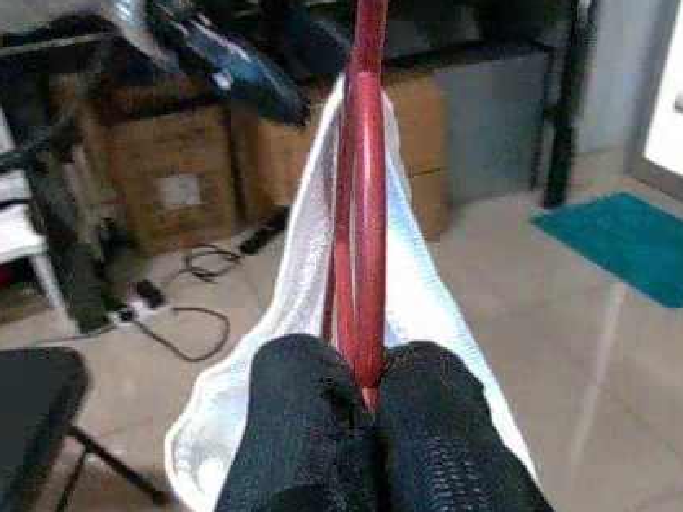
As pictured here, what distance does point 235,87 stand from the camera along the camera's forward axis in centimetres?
26.0

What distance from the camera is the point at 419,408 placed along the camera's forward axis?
0.07m

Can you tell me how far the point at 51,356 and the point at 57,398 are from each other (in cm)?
8.5

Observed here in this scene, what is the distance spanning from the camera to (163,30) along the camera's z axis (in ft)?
0.97

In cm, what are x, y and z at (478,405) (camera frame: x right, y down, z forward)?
(1.6, 1.7, 7.4)

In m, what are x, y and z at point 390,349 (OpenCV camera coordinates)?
(0.007, 0.014, 0.095)

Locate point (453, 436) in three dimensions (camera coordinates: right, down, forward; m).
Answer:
(0.012, 0.019, 0.067)

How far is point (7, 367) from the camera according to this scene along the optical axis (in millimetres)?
911

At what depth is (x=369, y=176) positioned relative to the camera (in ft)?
0.31

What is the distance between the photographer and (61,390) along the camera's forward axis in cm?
87.1

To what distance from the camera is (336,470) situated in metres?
0.06

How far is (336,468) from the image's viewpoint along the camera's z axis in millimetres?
63

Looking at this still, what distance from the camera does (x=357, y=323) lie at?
0.306ft
